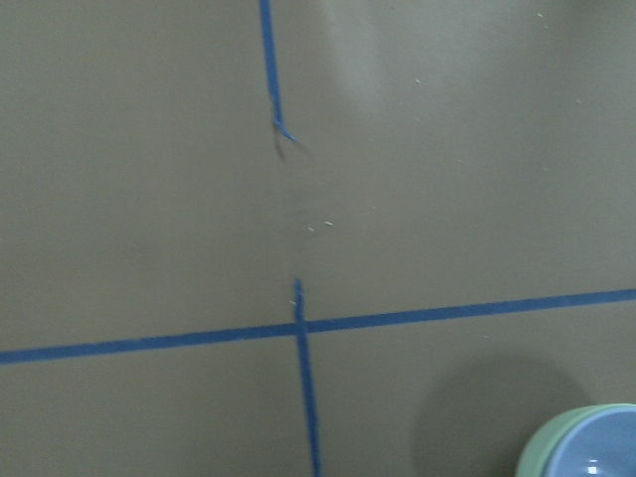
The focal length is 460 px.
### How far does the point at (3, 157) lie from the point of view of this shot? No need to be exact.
383 millimeters.

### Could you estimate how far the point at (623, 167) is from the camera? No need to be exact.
421 millimeters.

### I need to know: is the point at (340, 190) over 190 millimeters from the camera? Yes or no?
Yes.

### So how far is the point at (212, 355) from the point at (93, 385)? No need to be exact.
94 millimeters.

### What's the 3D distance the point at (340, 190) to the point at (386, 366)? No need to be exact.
153 millimeters.

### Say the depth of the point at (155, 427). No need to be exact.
364 millimeters.

